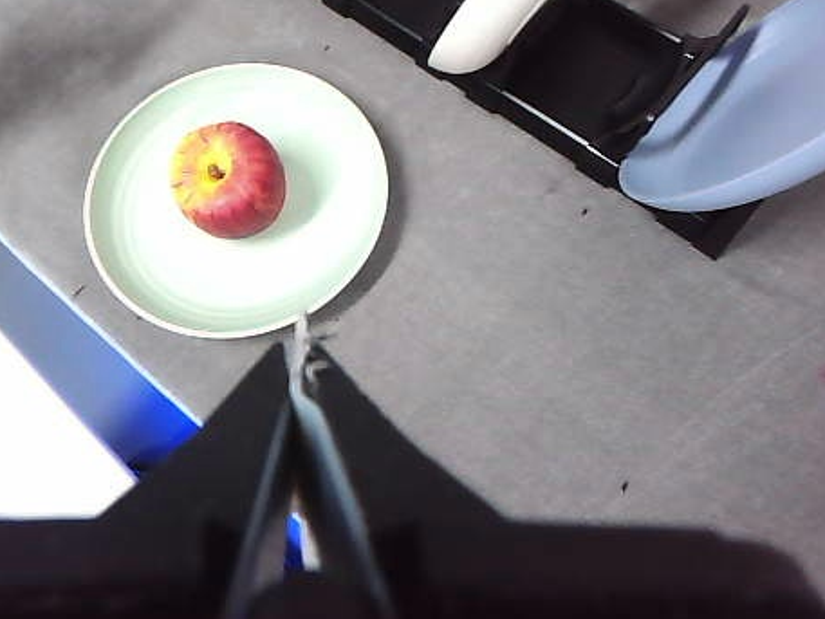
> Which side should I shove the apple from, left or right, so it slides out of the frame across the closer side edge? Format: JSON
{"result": "right"}
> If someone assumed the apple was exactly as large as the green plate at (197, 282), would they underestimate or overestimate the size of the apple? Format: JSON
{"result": "overestimate"}
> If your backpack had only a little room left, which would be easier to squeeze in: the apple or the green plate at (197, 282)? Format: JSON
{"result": "the apple"}
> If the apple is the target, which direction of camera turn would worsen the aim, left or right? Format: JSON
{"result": "right"}
